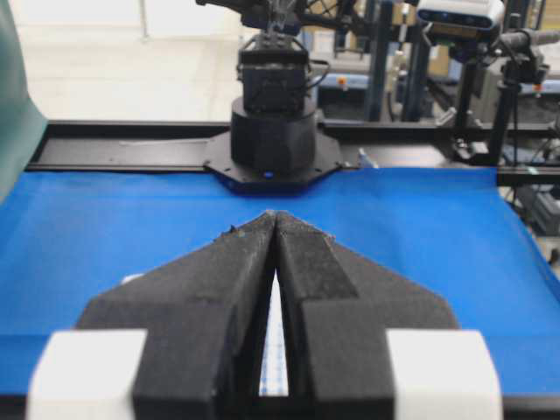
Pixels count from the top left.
> The point at (541, 324) closer than the point at (209, 196)?
A. Yes
B. No
A
> does the point at (344, 84) exceed 1.6 meters in distance from the camera
A. Yes
B. No
A
> Out of the point at (141, 229) and the point at (22, 407), which is closer in?
A. the point at (22, 407)
B. the point at (141, 229)
A
